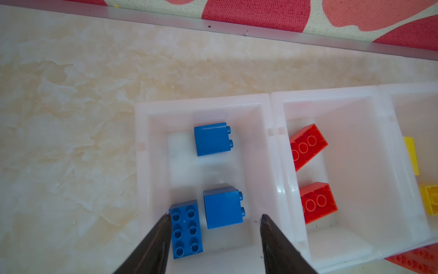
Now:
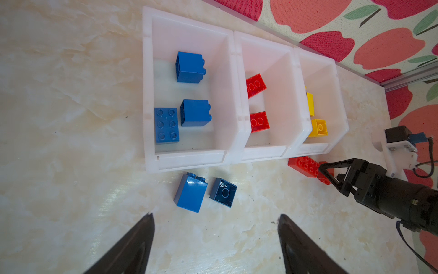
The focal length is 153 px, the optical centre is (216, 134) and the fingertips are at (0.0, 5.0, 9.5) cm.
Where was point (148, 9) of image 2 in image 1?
[142, 106]
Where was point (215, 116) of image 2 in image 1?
[250, 201]
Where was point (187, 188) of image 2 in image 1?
out of view
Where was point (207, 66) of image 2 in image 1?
[236, 127]
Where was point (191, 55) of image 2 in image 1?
[212, 128]
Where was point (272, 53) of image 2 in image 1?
[336, 101]
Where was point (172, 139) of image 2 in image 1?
[193, 253]
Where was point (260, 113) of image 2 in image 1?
[320, 188]
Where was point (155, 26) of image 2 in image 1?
[156, 118]
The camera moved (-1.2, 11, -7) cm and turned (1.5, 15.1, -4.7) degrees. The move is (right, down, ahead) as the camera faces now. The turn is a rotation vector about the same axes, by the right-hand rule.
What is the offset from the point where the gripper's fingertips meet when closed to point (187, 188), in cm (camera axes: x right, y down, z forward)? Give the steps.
Match in image 1: out of view, so can't triangulate
Depth by eye ≈ 20.4 cm
Right of the camera ≈ -3.8 cm
Down from the camera ≈ 6.7 cm
Offset = (right, down, depth) - fingertips = (-3.8, 6.7, 20.4) - (0.0, 5.0, 9.5) = (-3.8, 1.7, 10.9) cm
If I closed now, would that point be between the fingertips? no
